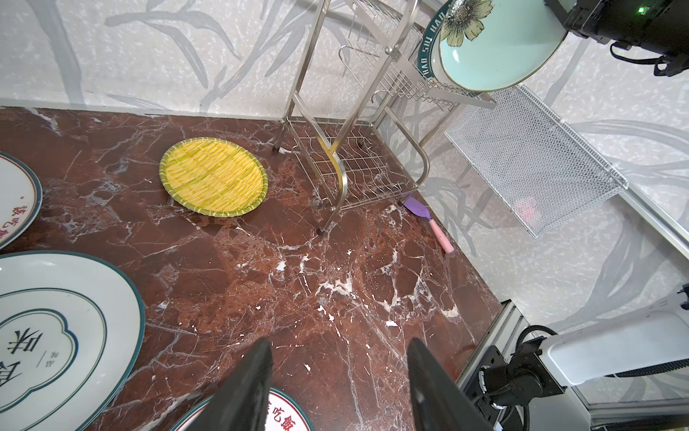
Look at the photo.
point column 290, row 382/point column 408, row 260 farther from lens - Point column 408, row 260.
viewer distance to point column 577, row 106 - 0.565 metres.
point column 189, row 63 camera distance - 0.482 metres.
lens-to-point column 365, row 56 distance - 0.706 metres.
